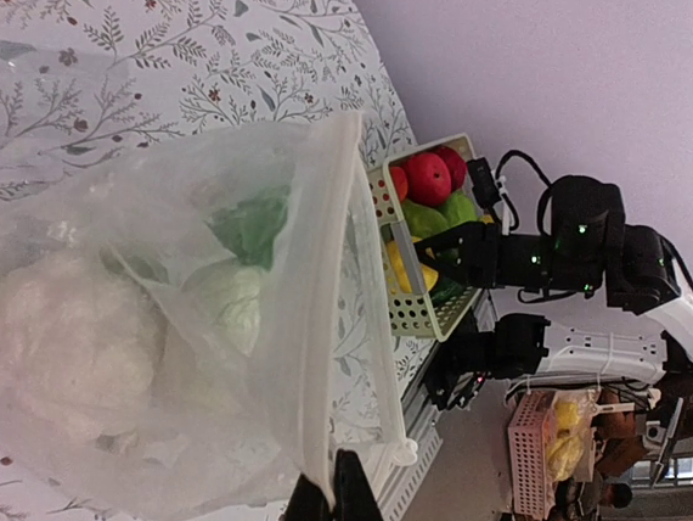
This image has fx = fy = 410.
Now find how far point (50, 117) is from point (539, 396).
Options: 63.2 cm | 231.4 cm | 97.4 cm | 150.1 cm
97.4 cm

I need to know which of point (50, 117) and point (595, 122) is farther from the camera.
Options: point (50, 117) | point (595, 122)
point (595, 122)

Estimate the camera's range to point (202, 69).
Options: 16.7 cm | 34.4 cm
34.4 cm

Which one is closer to the lens, point (458, 29) or point (407, 485), in this image?
Options: point (407, 485) | point (458, 29)
point (407, 485)

